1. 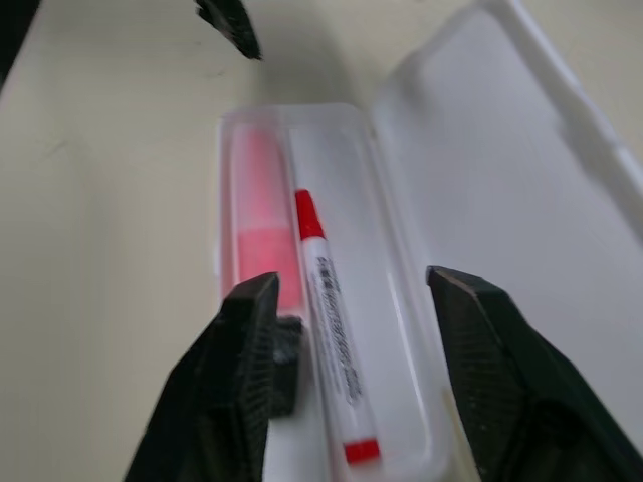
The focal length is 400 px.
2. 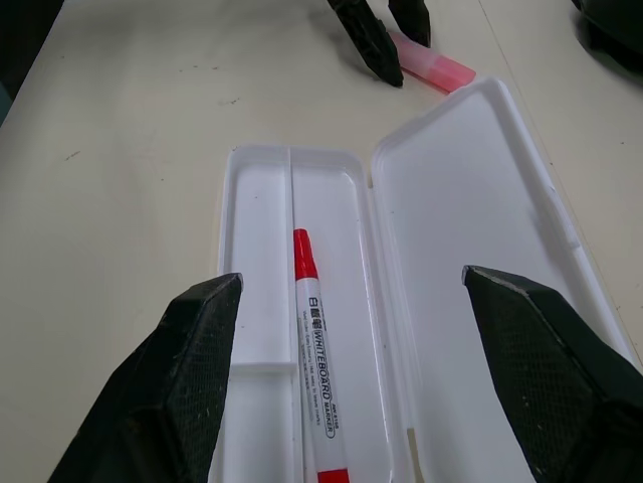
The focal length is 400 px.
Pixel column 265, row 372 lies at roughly 7.3 in from the camera.
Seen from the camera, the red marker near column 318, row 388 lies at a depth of 7.1 in.
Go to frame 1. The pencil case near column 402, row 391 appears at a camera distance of 6.6 in.
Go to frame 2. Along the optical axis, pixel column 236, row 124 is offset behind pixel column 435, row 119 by 1.7 in.
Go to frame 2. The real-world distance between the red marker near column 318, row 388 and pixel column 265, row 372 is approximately 1.1 in.
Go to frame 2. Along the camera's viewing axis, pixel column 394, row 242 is 8.8 in out.
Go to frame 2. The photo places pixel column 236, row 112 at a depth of 10.8 in.
